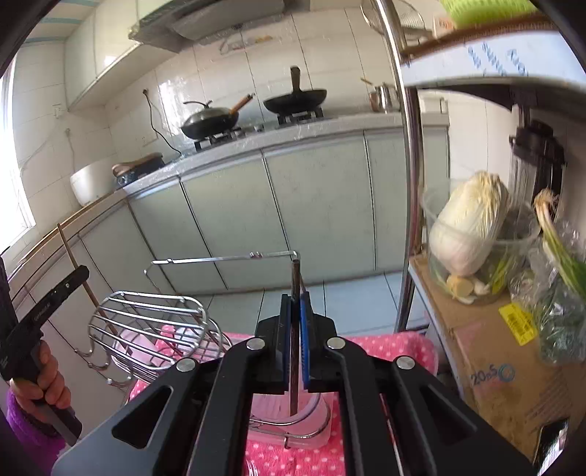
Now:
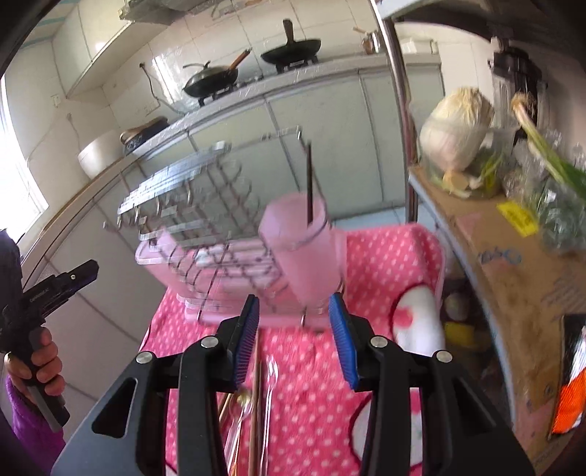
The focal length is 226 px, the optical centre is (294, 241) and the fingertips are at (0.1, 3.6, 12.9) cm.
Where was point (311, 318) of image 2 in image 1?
[293, 442]
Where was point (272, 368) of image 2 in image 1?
[252, 471]
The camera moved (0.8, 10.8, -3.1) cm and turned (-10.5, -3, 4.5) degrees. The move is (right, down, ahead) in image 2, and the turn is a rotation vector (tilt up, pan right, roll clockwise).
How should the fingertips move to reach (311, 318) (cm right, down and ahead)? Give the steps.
In image 1: (293, 442)
Lens distortion: too large to triangulate
Depth: about 26.4 cm
Right of the camera: about 2.1 cm
Down from the camera: about 9.4 cm
From the fingertips = (right, down, depth) - fingertips = (2.1, 9.4, 26.4) - (0.1, 3.6, 12.9) = (2.0, 5.8, 13.5) cm
Between the fingers? no
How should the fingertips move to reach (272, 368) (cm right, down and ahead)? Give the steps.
In image 1: (252, 471)
Lens distortion: too large to triangulate
Depth: about 26.4 cm
Right of the camera: about -2.9 cm
Down from the camera: about 16.7 cm
From the fingertips = (right, down, depth) - fingertips = (-2.9, 16.7, 26.4) - (0.1, 3.6, 12.9) = (-3.0, 13.1, 13.5) cm
Between the fingers? no
